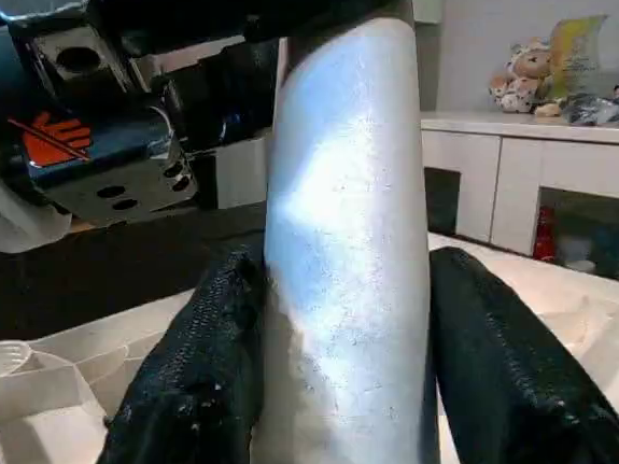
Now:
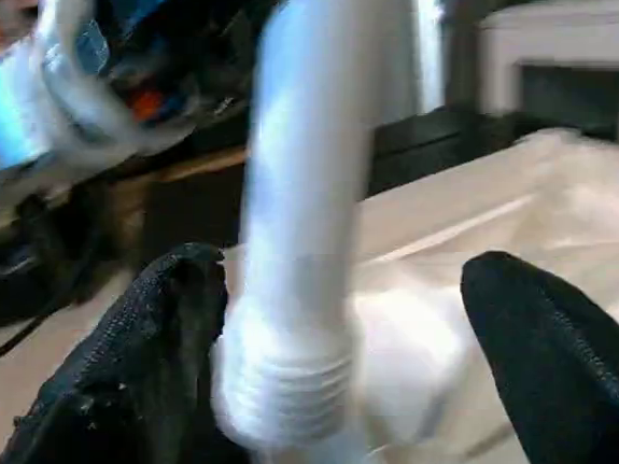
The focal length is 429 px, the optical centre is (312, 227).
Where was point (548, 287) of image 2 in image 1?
on the gripper
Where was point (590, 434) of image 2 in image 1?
on the gripper
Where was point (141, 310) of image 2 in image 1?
on the gripper
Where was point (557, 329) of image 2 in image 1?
on the gripper
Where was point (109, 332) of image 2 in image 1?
on the gripper
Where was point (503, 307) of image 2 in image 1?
on the gripper
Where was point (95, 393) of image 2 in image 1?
on the gripper
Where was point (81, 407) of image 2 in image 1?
on the gripper
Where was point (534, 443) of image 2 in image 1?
on the gripper
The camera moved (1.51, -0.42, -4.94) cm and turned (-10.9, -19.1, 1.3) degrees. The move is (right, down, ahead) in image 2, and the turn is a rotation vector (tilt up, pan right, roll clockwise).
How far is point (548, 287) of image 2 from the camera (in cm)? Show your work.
Match in image 1: it moves with the camera, so can't triangulate
Depth by eye: about 7.6 cm
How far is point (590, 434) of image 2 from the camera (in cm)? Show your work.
Match in image 1: it moves with the camera, so can't triangulate
Depth by eye: about 6.2 cm
